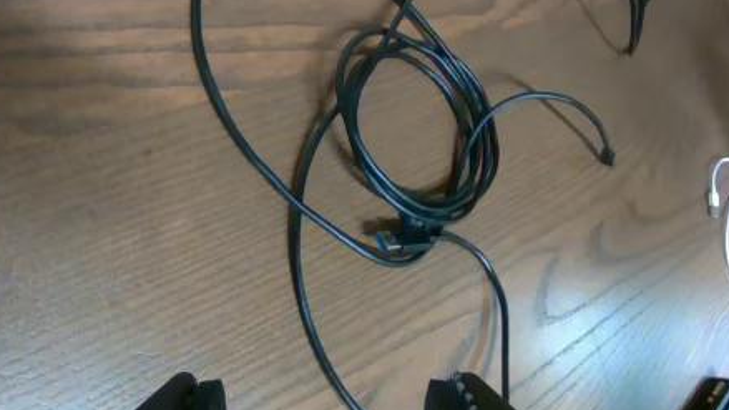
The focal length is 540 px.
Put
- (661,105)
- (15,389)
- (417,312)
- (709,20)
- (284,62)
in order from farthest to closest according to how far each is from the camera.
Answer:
(709,20)
(661,105)
(417,312)
(284,62)
(15,389)

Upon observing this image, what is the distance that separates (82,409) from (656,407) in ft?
1.568

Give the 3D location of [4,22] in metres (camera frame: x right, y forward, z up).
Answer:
(-0.154, 0.220, 0.078)

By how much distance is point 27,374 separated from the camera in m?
0.206

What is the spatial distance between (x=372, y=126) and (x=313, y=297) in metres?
0.114

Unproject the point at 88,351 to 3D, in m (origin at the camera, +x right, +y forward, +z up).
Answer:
(-0.118, 0.221, -0.063)

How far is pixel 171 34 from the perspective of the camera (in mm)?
266

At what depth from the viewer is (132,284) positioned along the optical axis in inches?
9.31

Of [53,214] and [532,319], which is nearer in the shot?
[53,214]

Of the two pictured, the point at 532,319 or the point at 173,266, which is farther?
the point at 532,319

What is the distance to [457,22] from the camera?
403 mm

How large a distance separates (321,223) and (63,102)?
0.454ft

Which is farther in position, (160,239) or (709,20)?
(709,20)

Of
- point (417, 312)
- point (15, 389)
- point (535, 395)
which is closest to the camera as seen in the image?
point (15, 389)

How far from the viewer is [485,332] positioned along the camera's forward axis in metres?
0.373

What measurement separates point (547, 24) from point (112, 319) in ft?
1.371

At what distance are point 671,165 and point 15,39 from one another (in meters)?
0.591

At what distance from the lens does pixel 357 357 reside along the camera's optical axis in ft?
1.001

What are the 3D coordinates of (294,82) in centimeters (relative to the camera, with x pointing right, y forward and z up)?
(-4.0, 30.7, 7.0)

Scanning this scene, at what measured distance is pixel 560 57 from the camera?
48.1cm

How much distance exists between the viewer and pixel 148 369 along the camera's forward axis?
0.771 feet

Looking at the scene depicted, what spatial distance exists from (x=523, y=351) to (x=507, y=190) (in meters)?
0.118

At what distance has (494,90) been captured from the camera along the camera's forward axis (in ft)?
1.369
